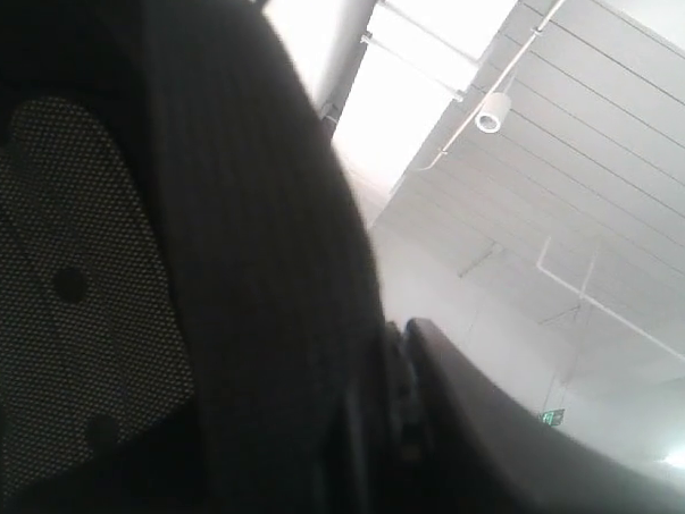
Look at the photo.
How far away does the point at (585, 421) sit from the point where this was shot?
213.6 in.
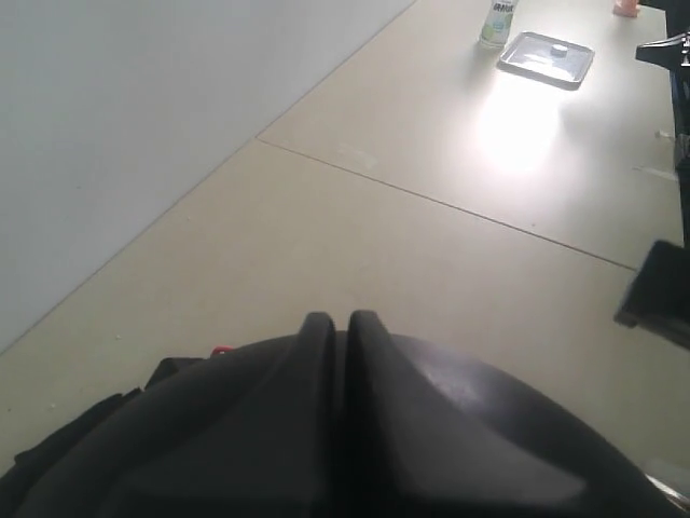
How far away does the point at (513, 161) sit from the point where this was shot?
35.9 in.
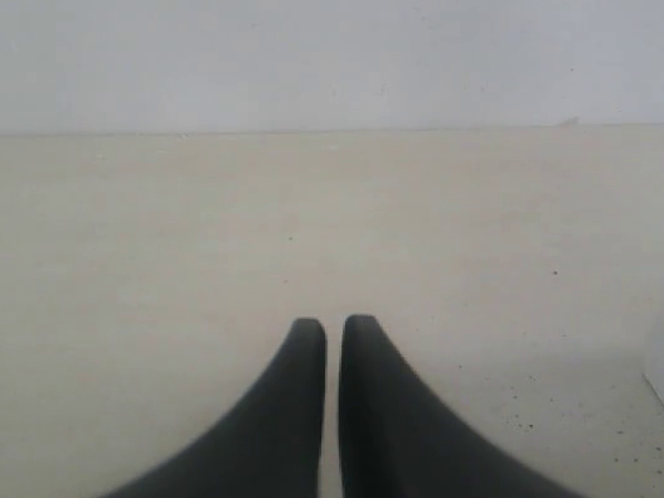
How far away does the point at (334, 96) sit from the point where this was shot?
27.0 in.
